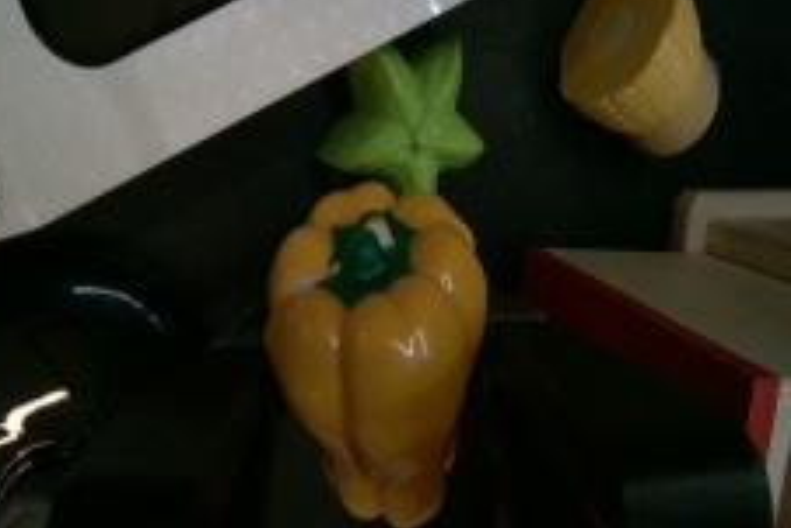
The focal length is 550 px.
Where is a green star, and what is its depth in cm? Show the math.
Position in the image: (404, 127)
Endpoints: (330, 133), (453, 108)
Span in the image = √((453 - 330)² + (133 - 108)²) = 126 px
True span ≈ 3.7 cm
Depth = focal length × true span / span in the image = 550 × 3.7 / 126 = 16.2 cm
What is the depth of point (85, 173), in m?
0.131
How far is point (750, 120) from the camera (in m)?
0.216
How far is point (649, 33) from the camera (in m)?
0.160
